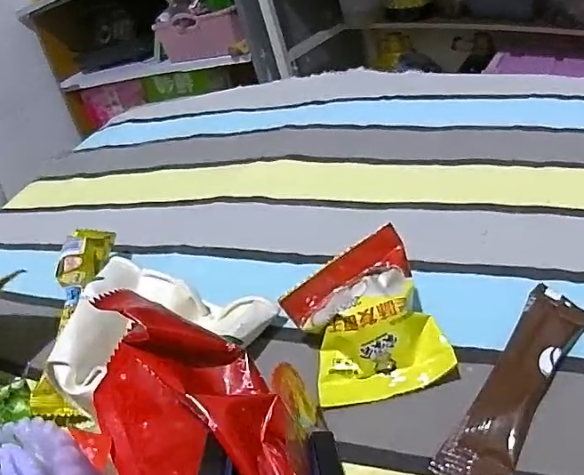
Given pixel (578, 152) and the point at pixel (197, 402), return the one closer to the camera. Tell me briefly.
Closer: the point at pixel (197, 402)

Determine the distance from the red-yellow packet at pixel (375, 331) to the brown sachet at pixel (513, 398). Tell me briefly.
About 5.5 cm apart.

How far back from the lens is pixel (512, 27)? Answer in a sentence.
That's 102.3 cm.

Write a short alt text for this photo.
Several colourful packets and wrappers lie on a striped cloth, with shelves in the background.

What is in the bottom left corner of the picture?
Something pale purple and ruffled, like a flower

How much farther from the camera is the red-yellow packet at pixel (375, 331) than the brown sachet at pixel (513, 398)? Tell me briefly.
Around 2.6 cm, I think.

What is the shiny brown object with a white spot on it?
A brown packet

